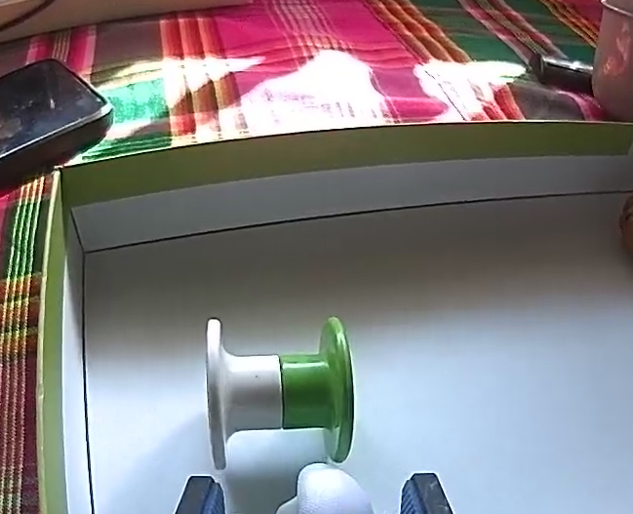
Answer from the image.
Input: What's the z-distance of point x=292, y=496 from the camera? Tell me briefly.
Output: About 5.2 inches from the camera.
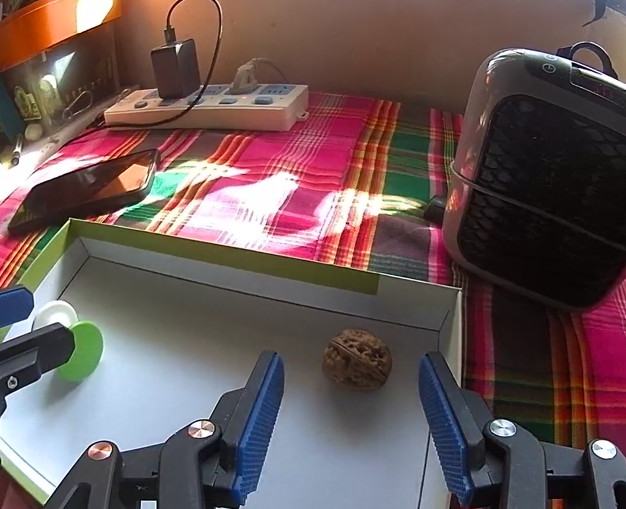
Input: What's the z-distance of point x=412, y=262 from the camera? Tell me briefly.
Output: About 8.2 inches from the camera.
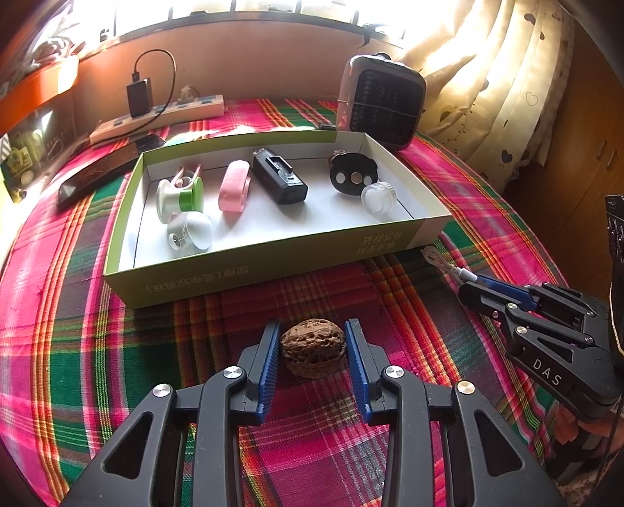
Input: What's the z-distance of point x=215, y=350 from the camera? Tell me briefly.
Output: About 4.6 inches from the camera.
